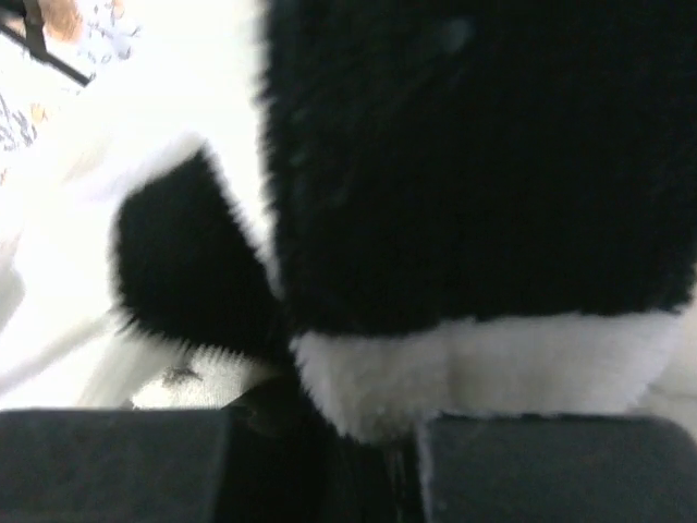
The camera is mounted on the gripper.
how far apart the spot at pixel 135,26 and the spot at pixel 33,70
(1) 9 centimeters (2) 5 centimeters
(1) 9 centimeters
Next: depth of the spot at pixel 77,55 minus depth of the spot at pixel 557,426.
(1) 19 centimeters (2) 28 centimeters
(2) 28 centimeters
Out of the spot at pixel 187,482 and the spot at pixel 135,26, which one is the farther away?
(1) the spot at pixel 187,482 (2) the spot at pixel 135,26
(2) the spot at pixel 135,26
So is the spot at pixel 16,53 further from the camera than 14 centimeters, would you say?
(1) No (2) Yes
(2) Yes
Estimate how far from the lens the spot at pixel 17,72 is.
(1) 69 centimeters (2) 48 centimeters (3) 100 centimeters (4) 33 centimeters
(4) 33 centimeters
